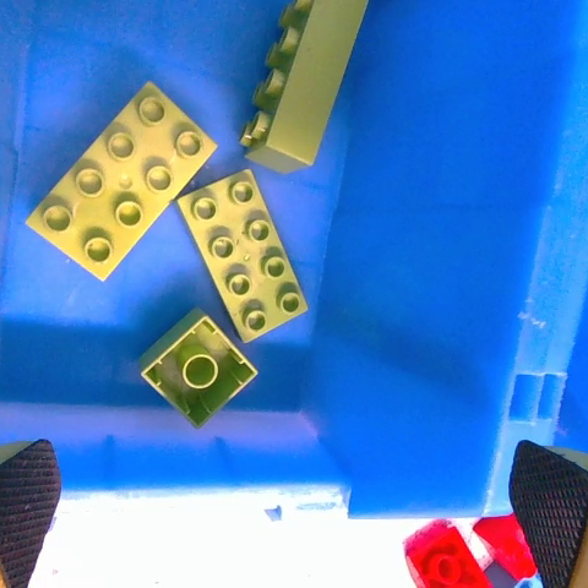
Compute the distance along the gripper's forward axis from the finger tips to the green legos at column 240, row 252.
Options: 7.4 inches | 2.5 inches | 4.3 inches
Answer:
4.3 inches
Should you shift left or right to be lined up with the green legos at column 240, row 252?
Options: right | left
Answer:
left
